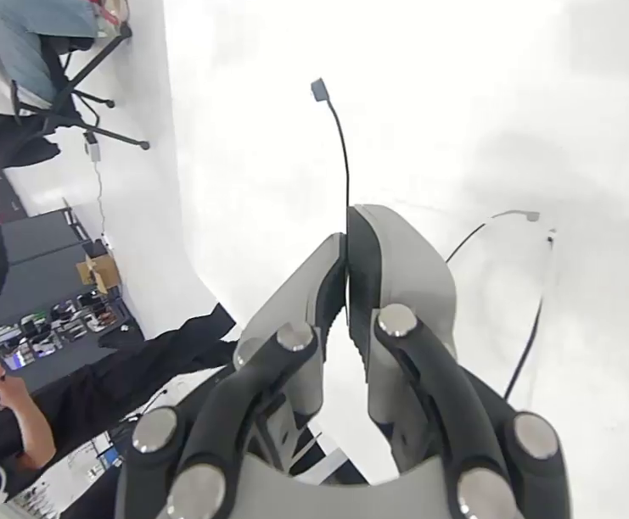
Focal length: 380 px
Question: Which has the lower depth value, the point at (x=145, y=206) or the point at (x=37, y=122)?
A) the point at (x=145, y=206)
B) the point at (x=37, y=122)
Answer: B

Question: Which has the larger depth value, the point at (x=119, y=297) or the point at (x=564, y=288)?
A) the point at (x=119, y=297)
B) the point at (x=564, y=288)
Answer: A

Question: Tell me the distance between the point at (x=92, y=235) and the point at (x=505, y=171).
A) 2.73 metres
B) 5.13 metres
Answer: B

